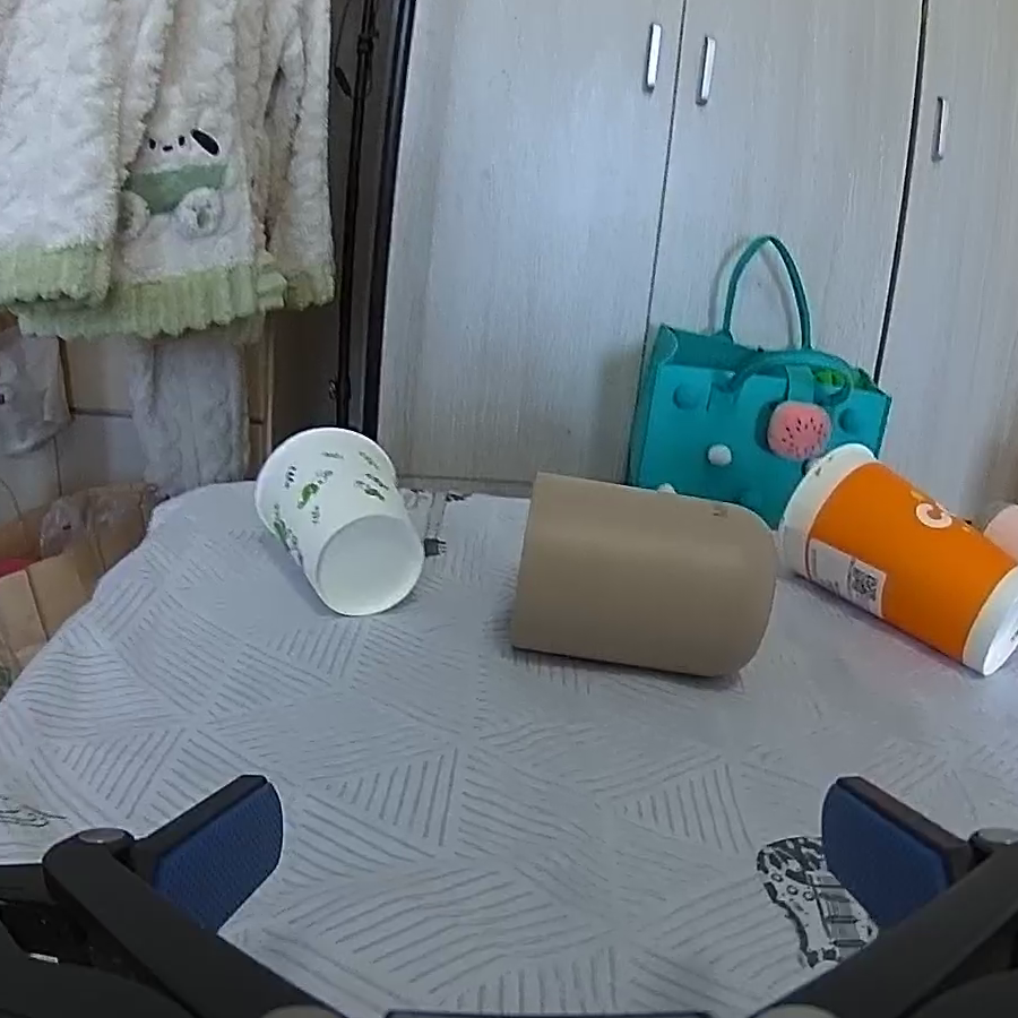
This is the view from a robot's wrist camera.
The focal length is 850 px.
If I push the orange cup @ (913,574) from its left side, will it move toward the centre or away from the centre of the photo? away from the centre
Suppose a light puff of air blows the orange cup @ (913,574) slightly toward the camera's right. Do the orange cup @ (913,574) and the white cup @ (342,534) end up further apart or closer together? further apart
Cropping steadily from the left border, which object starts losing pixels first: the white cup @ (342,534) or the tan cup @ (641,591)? the white cup
